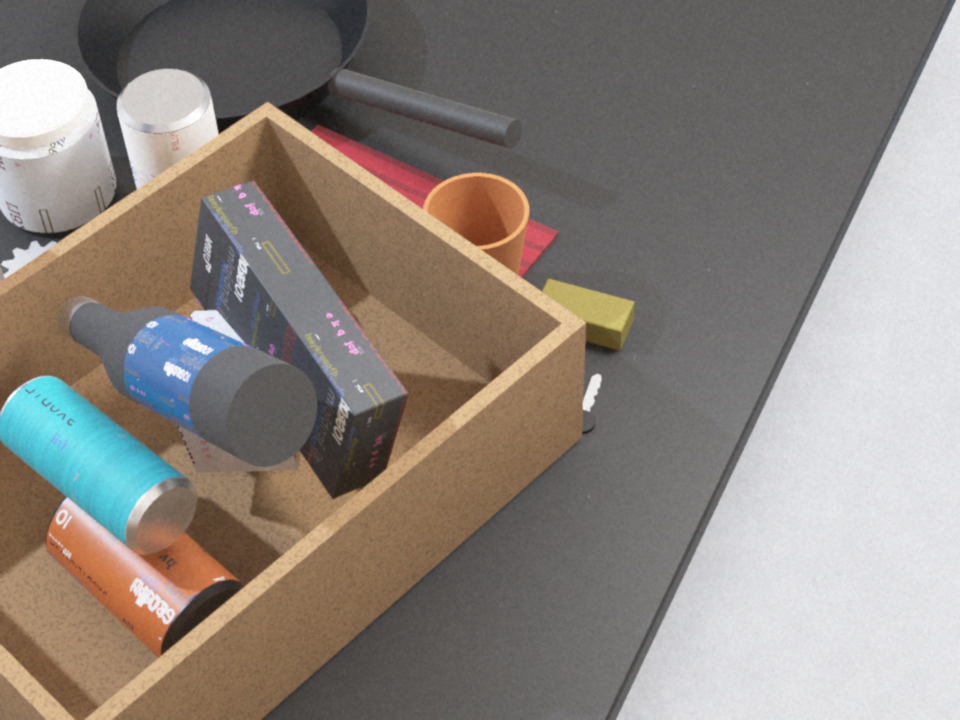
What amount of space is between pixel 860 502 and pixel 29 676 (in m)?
1.16

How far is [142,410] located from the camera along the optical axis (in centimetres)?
119.7

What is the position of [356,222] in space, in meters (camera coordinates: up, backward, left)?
(0.096, -1.207, 0.086)

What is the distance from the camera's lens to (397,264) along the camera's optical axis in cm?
119.9

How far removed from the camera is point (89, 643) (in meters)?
1.08

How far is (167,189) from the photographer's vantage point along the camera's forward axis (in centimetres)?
117.4

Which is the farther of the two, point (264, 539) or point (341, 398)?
point (264, 539)

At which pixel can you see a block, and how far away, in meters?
(596, 311), 1.222 meters

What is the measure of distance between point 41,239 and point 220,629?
47.0cm

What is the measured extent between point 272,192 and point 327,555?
0.36 meters

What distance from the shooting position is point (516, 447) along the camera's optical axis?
1.11m

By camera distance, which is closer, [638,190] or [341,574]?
[341,574]

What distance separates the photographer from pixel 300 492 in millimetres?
1150

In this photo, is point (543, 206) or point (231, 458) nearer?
point (231, 458)

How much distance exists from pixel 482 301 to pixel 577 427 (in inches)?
4.22

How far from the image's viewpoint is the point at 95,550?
3.457 ft

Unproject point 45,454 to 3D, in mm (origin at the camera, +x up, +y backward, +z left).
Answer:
(-57, -1041, 261)

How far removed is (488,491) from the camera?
1.11m

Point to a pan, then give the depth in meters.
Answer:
[261,58], 1.428 meters
